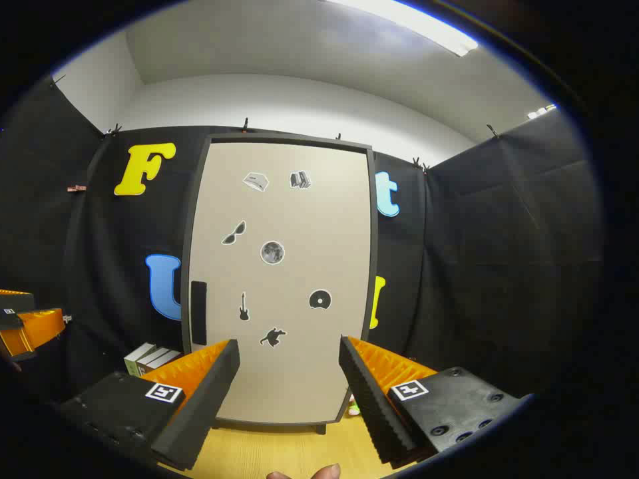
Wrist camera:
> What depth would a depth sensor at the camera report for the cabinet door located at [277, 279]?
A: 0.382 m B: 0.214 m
A: 0.382 m
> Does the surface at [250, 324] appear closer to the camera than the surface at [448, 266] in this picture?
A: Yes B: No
A: Yes
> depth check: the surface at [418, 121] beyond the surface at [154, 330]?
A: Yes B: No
A: Yes
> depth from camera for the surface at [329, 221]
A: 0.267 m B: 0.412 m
B: 0.412 m
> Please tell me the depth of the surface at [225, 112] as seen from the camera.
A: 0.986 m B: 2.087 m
A: 0.986 m
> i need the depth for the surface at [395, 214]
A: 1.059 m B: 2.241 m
A: 1.059 m
